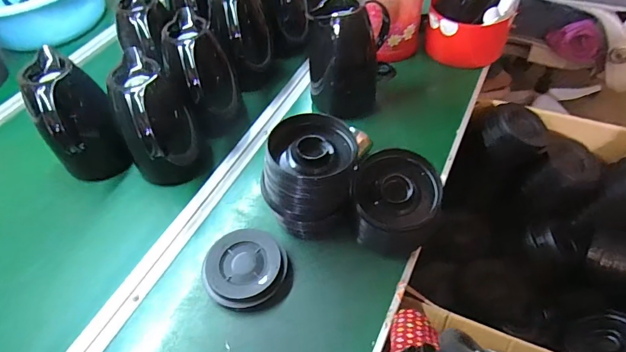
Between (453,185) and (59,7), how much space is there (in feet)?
3.579

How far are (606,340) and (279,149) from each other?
711mm

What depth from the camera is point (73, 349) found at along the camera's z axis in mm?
539

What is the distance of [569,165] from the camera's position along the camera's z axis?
79.7cm

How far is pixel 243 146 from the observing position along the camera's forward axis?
0.757 metres

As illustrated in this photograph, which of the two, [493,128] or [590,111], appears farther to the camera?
[590,111]

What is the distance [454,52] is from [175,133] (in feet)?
2.012

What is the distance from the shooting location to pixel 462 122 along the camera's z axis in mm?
762

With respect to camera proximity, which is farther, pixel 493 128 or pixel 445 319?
pixel 493 128

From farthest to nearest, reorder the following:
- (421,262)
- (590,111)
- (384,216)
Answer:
(590,111), (421,262), (384,216)

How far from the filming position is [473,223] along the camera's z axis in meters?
0.920

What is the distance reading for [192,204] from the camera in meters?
0.682

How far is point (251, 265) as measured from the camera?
584mm

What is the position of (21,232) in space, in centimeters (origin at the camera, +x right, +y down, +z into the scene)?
(-49.0, 9.5, 67.3)

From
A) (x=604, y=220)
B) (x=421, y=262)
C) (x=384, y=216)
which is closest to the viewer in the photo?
(x=384, y=216)

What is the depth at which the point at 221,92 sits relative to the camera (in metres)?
0.749

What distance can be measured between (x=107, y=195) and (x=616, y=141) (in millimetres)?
974

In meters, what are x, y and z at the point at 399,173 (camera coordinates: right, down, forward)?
(0.125, -0.003, 0.579)

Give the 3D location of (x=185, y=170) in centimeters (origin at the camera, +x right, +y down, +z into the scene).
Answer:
(-22.6, -1.0, 71.1)

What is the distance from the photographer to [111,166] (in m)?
0.726

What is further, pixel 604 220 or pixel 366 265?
pixel 604 220

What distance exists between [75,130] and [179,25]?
0.813 ft

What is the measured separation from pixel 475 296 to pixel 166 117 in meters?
0.677
